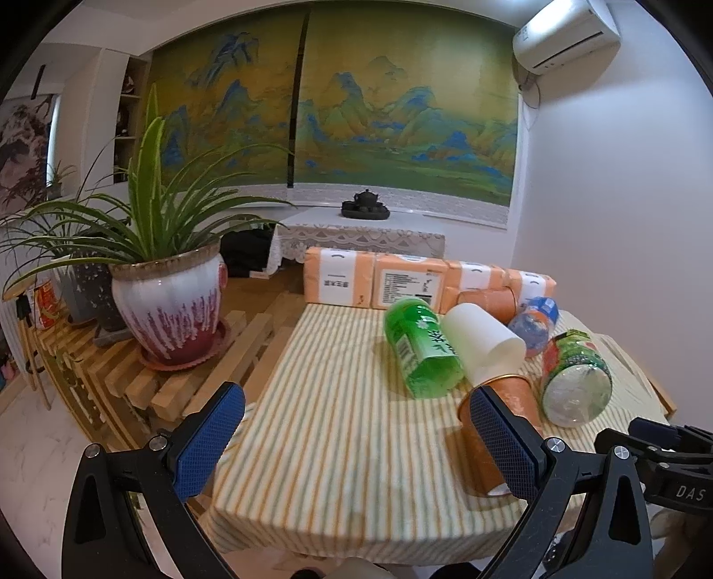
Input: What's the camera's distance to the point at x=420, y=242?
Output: Approximately 105.6 cm.
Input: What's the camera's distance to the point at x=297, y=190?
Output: Approximately 166.7 cm.
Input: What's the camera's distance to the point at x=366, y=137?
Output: Approximately 149.0 cm.
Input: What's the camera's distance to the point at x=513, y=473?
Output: Approximately 6.5 cm.
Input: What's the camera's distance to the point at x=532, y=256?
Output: Approximately 146.8 cm.
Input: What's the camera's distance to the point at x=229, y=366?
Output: Approximately 32.0 cm.
